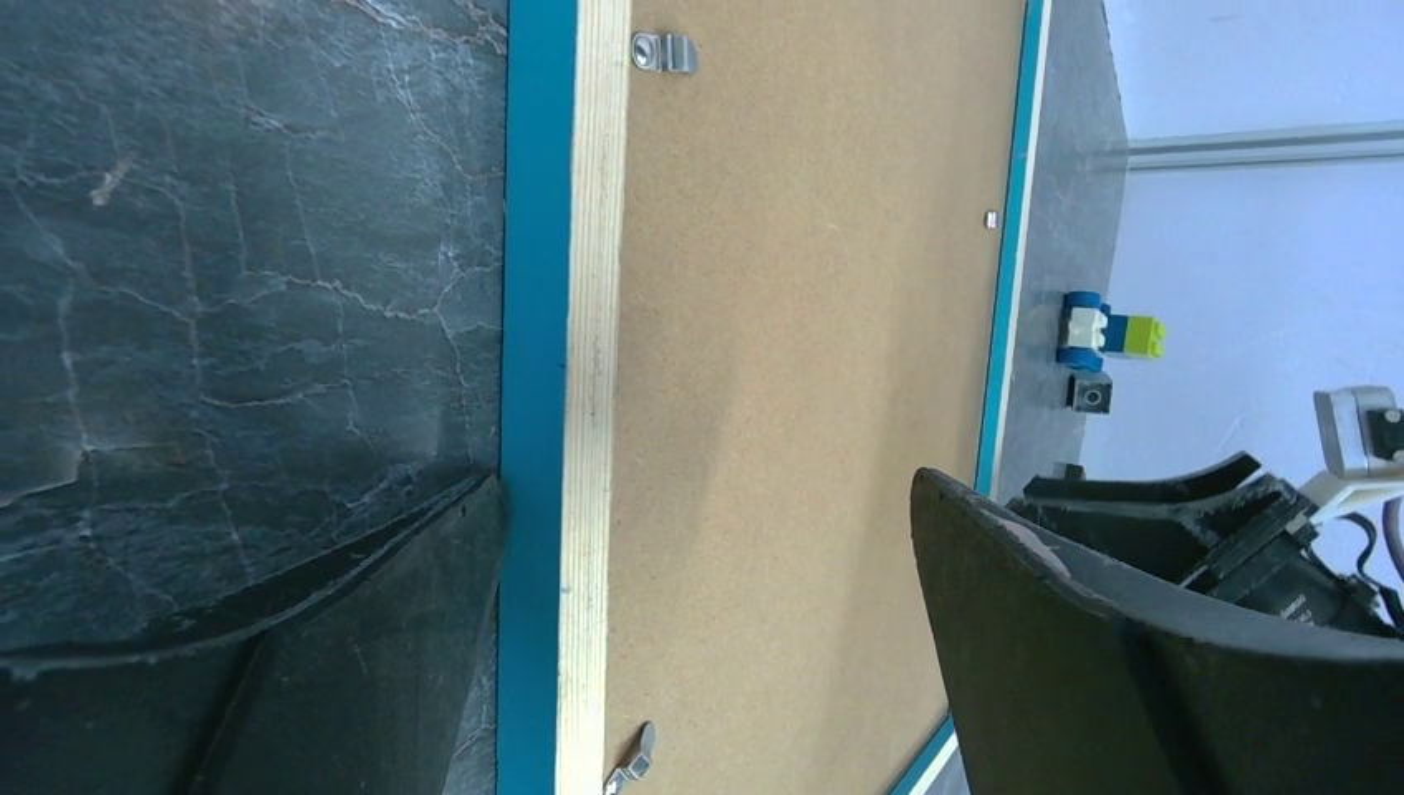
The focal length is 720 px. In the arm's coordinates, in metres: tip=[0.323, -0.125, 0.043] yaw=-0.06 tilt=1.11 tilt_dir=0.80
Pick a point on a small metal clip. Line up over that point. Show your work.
Small metal clip: at (664, 50)
Where the gripper would land: (610, 470)
Gap right in the image ≈ 0.017 m
Gap up in the image ≈ 0.096 m
Image right, in the arm's axes = (cos(yaw), sin(yaw)) = (cos(-0.06), sin(-0.06)) = (0.998, -0.060)
Image up, in the arm's axes = (-sin(yaw), cos(yaw)) = (0.060, 0.998)
Move = gap right × image right + gap up × image up = 0.017 × (0.998, -0.060) + 0.096 × (0.060, 0.998) = (0.023, 0.095) m
Target = tip + move = (0.323, -0.125) + (0.023, 0.095) = (0.346, -0.030) m
Distance to move = √(0.023² + 0.095²) = 0.098 m
Lined up before the move (within 0.02 m)? 0.098 ≥ 0.02, so no
